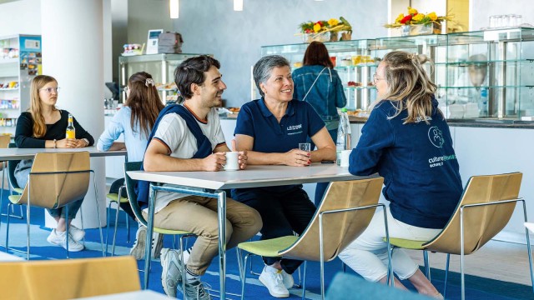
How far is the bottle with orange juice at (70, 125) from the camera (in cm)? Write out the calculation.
Endpoints: (70, 113), (70, 139)
Physical span ≈ 18.6 cm
Span in pixels = 139 − 113 = 26 px
Focal length ≈ 790 px
Depth = focal length × physical span / span in pixels = 790 × 18.6 / 26 = 565.2 cm
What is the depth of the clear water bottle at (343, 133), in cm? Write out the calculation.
Endpoints: (344, 107), (343, 166)
Physical span ≈ 31.4 cm
Span in pixels = √((344 − 343)² + (166 − 107)²) = 59 px
Depth = focal length × physical span / span in pixels = 790 × 31.4 / 59 = 420.4 cm
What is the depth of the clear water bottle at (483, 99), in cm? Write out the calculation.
Endpoints: (484, 86), (483, 116)
Physical span ≈ 24.9 cm
Span in pixels = √((484 − 483)² + (116 − 86)²) = 30 px
Depth = focal length × physical span / span in pixels = 790 × 24.9 / 30 = 655.7 cm
